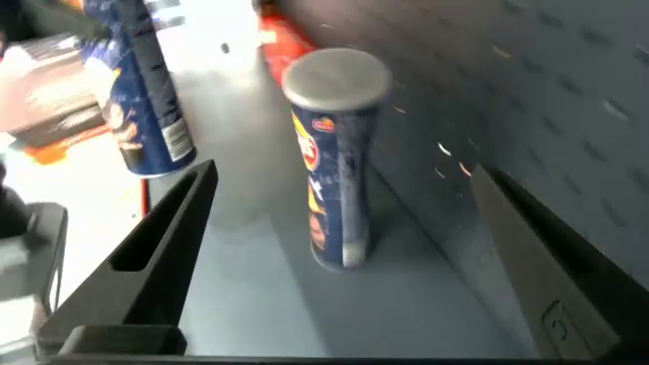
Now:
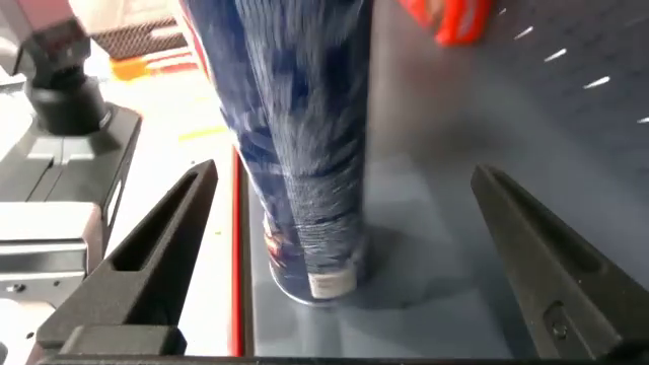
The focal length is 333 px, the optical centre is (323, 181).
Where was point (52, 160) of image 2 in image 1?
out of view
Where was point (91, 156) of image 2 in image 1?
[25, 258]
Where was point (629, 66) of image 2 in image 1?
[389, 140]
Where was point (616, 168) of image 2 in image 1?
[403, 202]
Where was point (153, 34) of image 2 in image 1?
[66, 123]
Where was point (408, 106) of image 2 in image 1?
[276, 173]
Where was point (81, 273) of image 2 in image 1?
[33, 361]
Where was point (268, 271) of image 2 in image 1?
hidden
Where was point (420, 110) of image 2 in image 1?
[285, 173]
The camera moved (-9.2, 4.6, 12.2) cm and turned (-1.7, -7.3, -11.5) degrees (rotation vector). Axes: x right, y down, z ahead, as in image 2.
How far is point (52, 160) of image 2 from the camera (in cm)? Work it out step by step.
Same point in image 1: out of view, so can't triangulate
Depth by eye ~ 43.6 cm
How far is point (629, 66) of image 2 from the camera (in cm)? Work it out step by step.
Same point in image 1: (389, 140)
Lens distortion: small
Without the rotation = (389, 140) rotated by (1.7, 7.3, 11.5) degrees = (443, 147)
Parallax in x = 443 - 629 = -186 px
Pixels from centre = 443 - 323 = 120 px
Depth = (focal length * move right - pixels from centre * move ahead) / parallax = (333 * (-9.2) - 120 * 12.2) / (-186) = (-3063.6 - 1464) / (-186) = -4527.6 / (-186) = 24.3 cm
